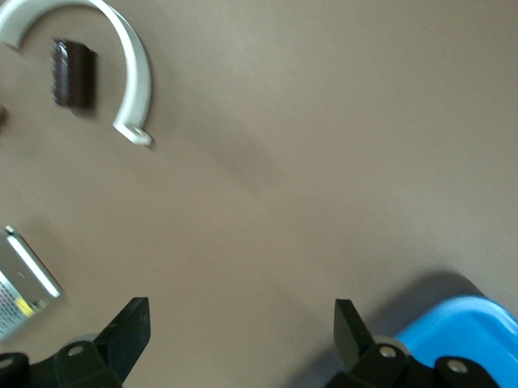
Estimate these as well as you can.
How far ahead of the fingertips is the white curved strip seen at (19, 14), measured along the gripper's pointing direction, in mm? 162 millimeters
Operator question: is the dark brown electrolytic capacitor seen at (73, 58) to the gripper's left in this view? Yes
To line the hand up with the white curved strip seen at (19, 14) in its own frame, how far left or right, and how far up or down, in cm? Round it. Left: 23 centimeters, then up: 23 centimeters
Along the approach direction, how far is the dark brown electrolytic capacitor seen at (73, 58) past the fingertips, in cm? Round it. 15 centimeters
